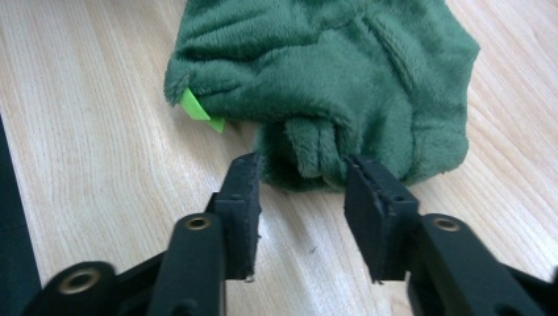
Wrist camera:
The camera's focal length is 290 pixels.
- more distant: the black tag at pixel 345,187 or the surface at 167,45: Black tag not found
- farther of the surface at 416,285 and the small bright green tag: small bright green tag
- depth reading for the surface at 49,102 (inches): 5.7
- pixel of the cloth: 315,79
